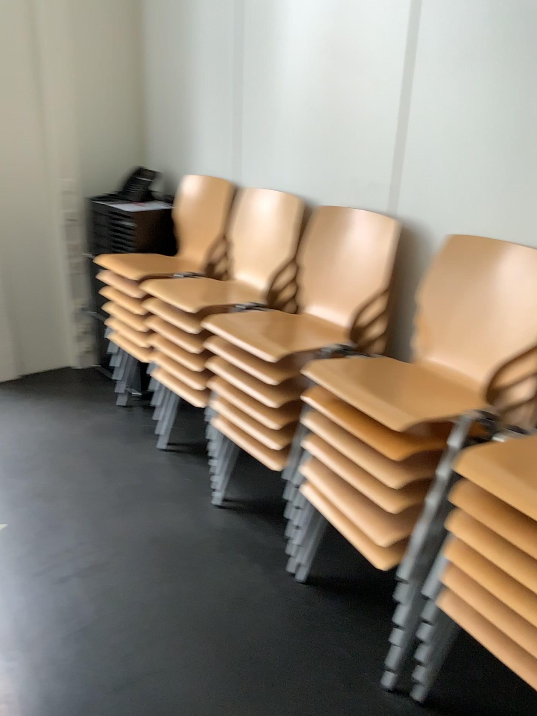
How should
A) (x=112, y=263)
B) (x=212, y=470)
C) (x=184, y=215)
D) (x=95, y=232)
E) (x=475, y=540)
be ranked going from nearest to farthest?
1. (x=475, y=540)
2. (x=212, y=470)
3. (x=112, y=263)
4. (x=184, y=215)
5. (x=95, y=232)

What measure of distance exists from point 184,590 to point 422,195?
5.12ft

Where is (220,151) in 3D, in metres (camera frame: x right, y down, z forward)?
(-0.23, -0.96, 2.88)

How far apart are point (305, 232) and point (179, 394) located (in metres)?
0.86

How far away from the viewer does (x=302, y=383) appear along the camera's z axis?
6.21 feet

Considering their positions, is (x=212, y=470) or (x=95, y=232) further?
(x=95, y=232)

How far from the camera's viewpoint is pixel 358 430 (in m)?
1.65

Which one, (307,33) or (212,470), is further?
(212,470)

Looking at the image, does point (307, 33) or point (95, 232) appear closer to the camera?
point (307, 33)

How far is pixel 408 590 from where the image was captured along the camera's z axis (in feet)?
5.39

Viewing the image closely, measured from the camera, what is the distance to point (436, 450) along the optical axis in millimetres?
1584

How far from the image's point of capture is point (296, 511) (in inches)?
82.7

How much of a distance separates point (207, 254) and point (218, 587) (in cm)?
148

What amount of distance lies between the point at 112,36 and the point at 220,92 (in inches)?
35.9

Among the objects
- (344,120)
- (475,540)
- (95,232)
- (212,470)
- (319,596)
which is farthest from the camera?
(95,232)

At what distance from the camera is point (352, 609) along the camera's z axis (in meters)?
2.02

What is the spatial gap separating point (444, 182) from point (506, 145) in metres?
0.23

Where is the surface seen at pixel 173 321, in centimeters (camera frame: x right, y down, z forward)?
(-38, -12, 243)

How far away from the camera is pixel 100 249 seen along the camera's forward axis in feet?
10.9

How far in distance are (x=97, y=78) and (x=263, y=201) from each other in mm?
1438

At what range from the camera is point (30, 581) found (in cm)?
206

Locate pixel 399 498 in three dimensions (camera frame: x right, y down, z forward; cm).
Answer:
(37, 41, 166)

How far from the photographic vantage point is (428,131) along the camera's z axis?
75.2 inches
